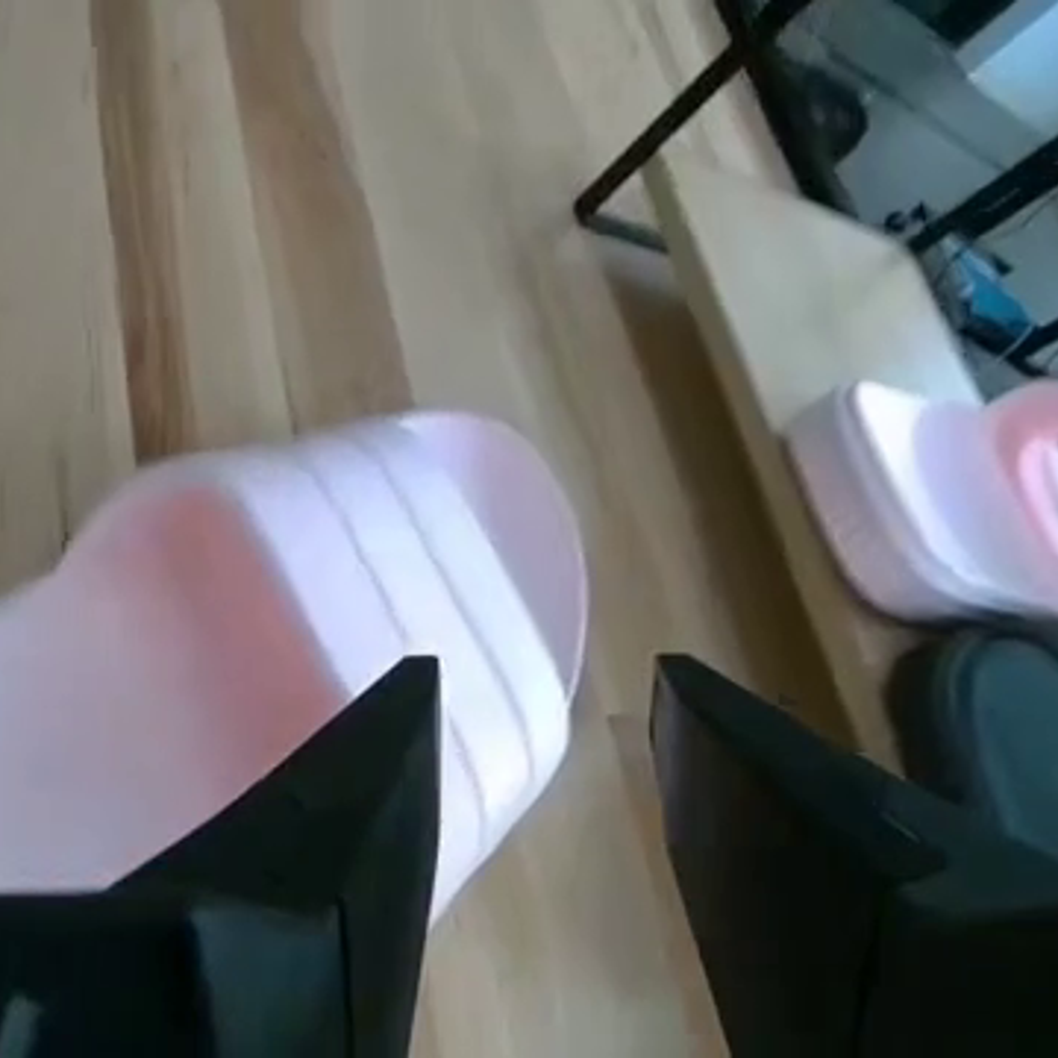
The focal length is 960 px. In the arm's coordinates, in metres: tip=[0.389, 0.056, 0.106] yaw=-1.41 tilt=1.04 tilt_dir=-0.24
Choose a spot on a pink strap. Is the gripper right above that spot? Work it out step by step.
Pink strap: at (333, 636)
Where the gripper would land: (199, 882)
Error right in the picture ≈ -0.003 m
Error up in the picture ≈ 0.029 m
Picture right, in the arm's axes = (cos(yaw), sin(yaw)) = (cos(-1.41), sin(-1.41)) = (0.160, -0.987)
Picture up, in the arm's axes = (-sin(yaw), cos(yaw)) = (0.987, 0.160)
Move = error right × picture right + error up × picture up = -0.003 × (0.160, -0.987) + 0.029 × (0.987, 0.160) = (0.028, 0.008) m
Target = tip + move = (0.389, 0.056) + (0.028, 0.008) = (0.417, 0.064) m
Distance to move = √(0.028² + 0.008²) = 0.029 m
Lined up (within 0.02 m)? 0.029 ≥ 0.02, so no
